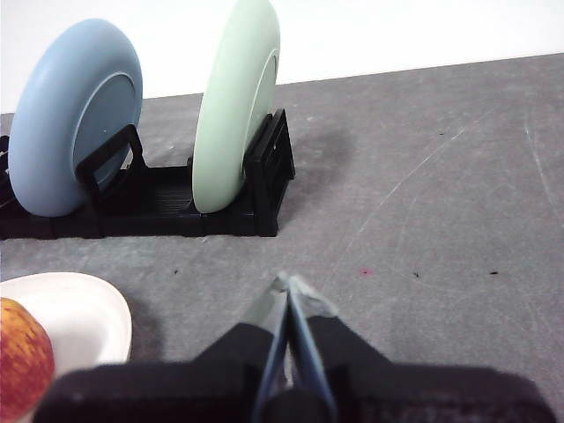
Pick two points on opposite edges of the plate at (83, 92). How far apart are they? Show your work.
Real span ≈ 17.9 cm
Opposite edges: (16, 197), (126, 37)
Span in pixels = √((126 − 16)² + (197 − 37)²) = 194 px
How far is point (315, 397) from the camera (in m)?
0.08
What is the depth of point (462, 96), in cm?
56.9
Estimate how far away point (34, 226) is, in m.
0.41
